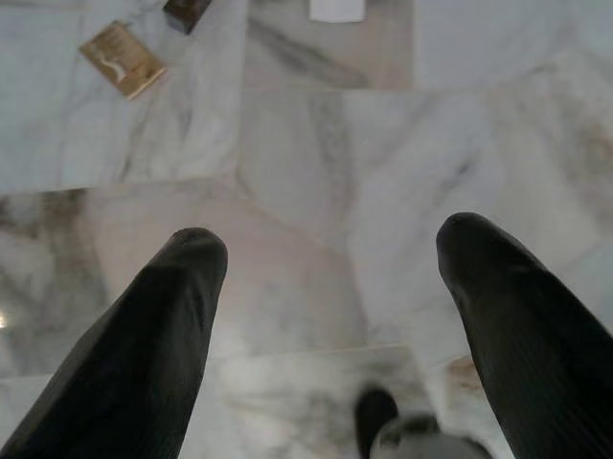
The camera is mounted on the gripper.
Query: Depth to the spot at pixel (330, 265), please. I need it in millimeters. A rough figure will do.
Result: About 662 millimeters
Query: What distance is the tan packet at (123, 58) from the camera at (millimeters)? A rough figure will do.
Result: About 709 millimeters
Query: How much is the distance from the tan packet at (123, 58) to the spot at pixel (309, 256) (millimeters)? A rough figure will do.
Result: About 496 millimeters
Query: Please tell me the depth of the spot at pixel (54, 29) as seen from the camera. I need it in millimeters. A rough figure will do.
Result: About 736 millimeters
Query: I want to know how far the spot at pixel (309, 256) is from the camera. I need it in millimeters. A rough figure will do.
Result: About 663 millimeters
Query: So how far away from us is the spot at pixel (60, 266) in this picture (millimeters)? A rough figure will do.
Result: About 654 millimeters
